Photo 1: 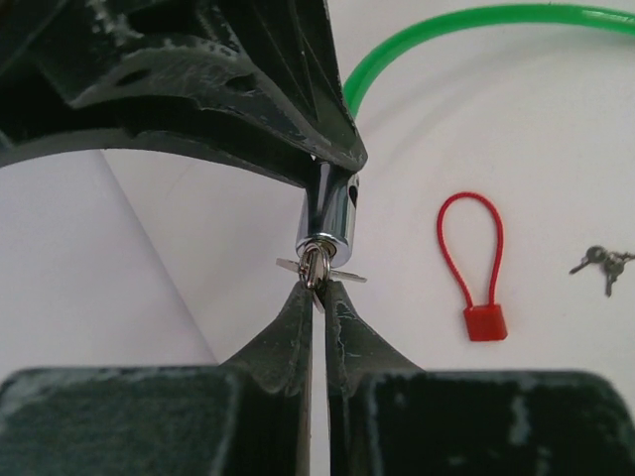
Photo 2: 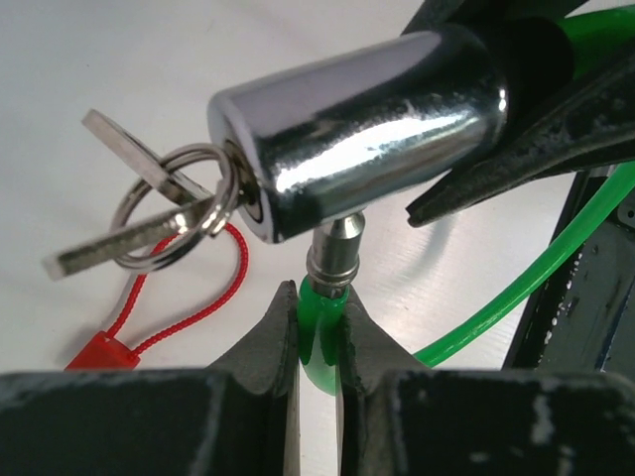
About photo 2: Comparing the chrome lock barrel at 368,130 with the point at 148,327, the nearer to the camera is the chrome lock barrel at 368,130.
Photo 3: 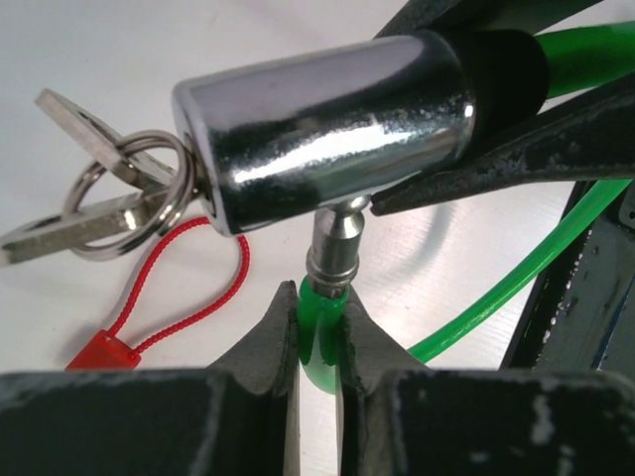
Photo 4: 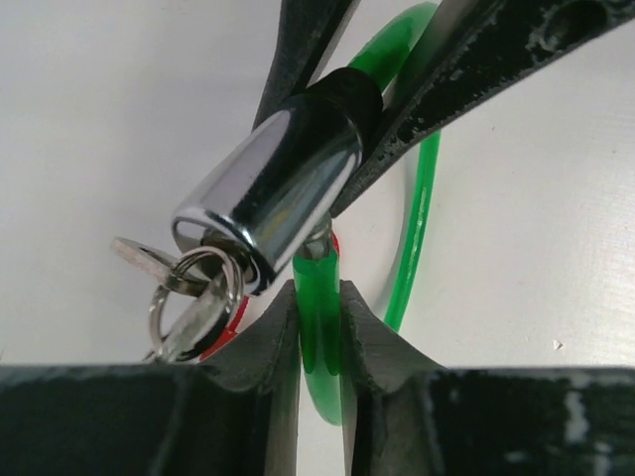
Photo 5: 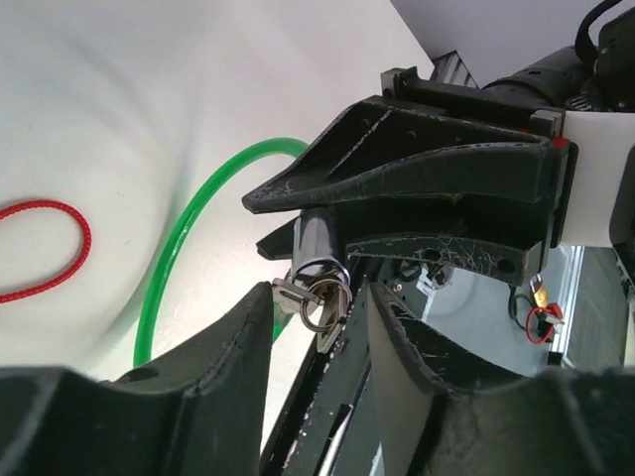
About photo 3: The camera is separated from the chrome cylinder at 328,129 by six centimetres.
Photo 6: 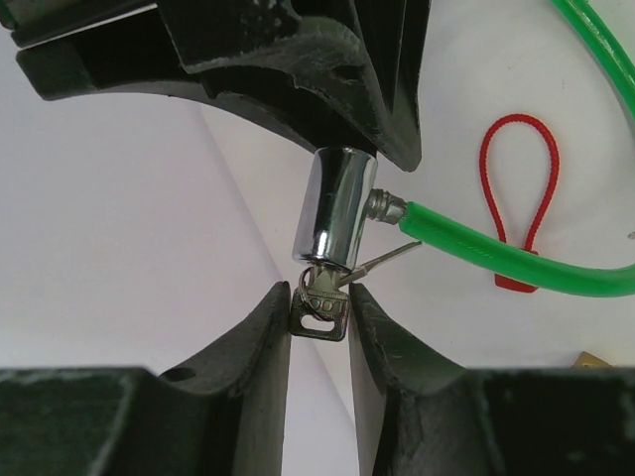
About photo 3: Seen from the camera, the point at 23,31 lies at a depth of twenty-six centimetres.
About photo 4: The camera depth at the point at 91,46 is forty-two centimetres.
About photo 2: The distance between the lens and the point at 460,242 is thirty-four centimetres.
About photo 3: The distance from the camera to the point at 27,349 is twenty-eight centimetres.
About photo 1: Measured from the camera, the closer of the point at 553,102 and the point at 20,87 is the point at 20,87.
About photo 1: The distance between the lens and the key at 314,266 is fifteen centimetres.
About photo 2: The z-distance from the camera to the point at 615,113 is six centimetres.
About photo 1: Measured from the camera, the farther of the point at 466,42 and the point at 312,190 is the point at 466,42.
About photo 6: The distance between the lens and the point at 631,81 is twenty-four centimetres.
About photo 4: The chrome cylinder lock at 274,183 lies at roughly eight centimetres from the camera.
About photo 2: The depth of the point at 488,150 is seven centimetres.
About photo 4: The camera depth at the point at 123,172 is thirty-nine centimetres.
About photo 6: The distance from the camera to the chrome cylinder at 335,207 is fourteen centimetres.
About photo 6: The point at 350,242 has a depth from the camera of fourteen centimetres.
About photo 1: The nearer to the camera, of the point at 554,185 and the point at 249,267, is the point at 554,185.
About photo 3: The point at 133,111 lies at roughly twenty-eight centimetres from the camera.
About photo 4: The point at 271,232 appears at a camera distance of eight centimetres.
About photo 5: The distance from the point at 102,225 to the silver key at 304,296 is twenty-five centimetres.
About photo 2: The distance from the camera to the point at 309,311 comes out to eleven centimetres.
